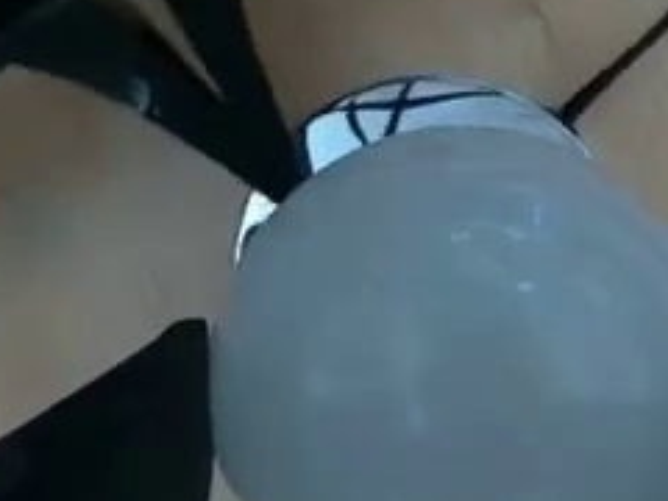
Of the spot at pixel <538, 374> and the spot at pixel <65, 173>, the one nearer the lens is the spot at pixel <538, 374>.
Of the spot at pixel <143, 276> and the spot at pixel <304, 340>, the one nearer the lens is the spot at pixel <304, 340>.
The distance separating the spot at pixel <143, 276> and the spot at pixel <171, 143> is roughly 1.5 inches.
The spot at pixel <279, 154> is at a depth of 8.6 inches.
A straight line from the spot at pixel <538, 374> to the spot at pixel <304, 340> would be 0.9 inches long.
